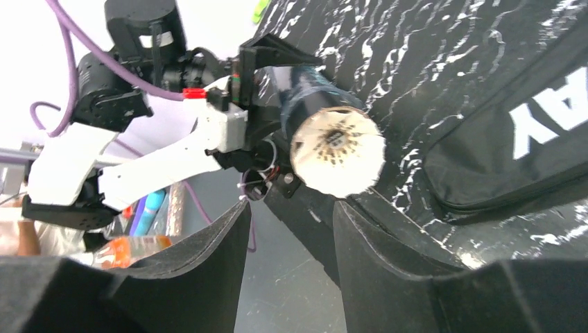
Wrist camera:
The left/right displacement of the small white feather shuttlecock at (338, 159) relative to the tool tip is 3.4 cm to the right.
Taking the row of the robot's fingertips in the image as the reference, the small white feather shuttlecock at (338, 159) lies above it.
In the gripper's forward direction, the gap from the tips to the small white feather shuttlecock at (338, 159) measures 6.9 cm.
